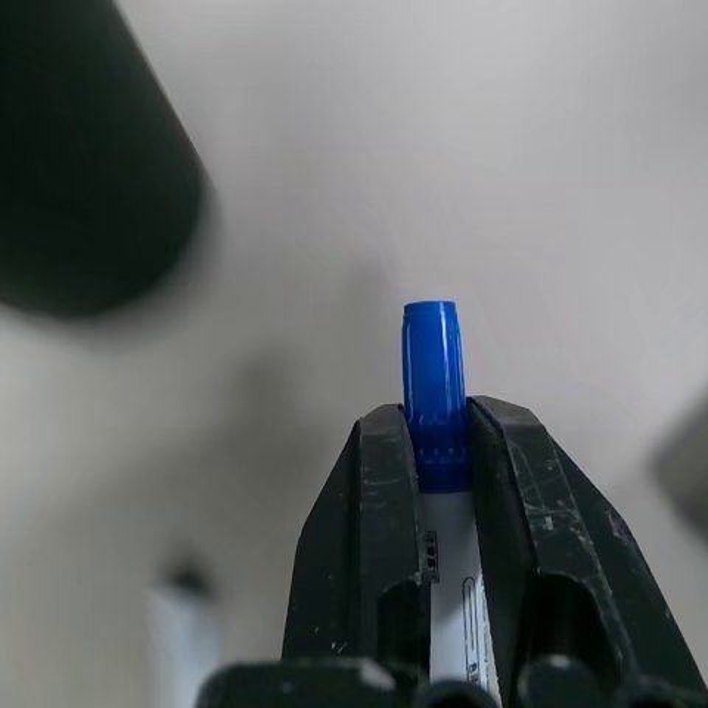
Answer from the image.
- How wide does the hand have to open to take the blue-capped marker? I need it in cm. A rough figure will do.
- 1 cm
- What would the blue-capped marker measure tip to tip?
Options: 3 cm | 6 cm
- 3 cm
